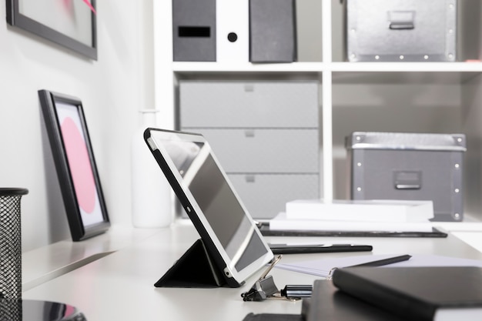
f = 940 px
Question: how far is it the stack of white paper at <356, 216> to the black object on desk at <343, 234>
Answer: ~7 cm

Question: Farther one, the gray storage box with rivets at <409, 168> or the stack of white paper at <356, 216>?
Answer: The gray storage box with rivets

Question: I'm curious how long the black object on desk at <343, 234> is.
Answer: ~29 cm

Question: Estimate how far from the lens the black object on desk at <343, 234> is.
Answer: ~144 cm

